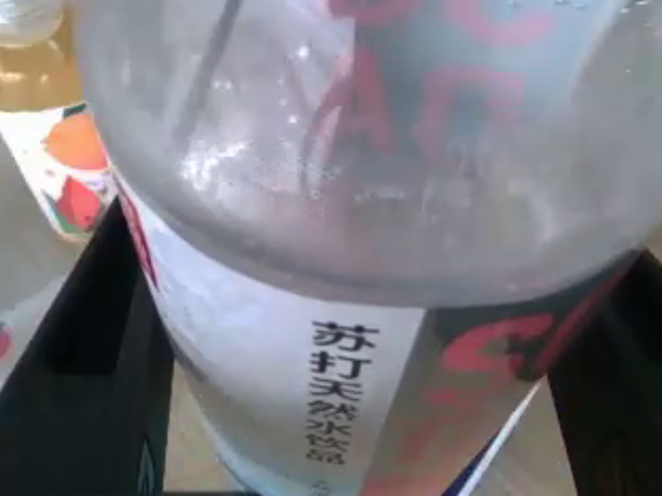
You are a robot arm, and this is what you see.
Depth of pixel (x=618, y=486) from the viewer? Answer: Depth: 8.6cm.
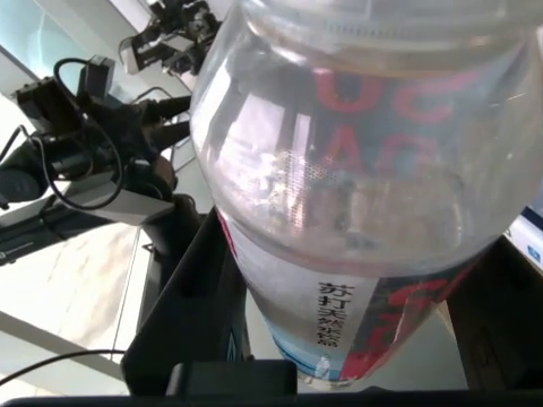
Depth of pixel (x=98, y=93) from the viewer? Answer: Depth: 48.9cm.
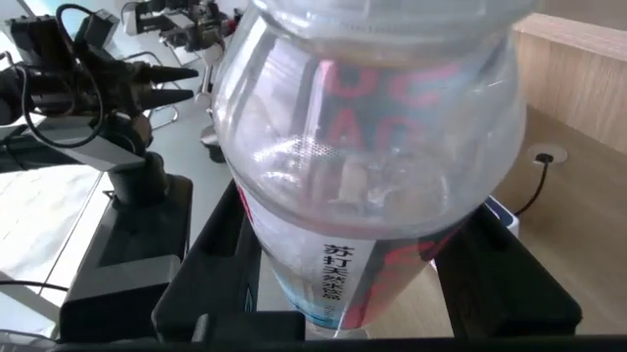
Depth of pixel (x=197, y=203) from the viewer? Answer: Depth: 180.2cm.
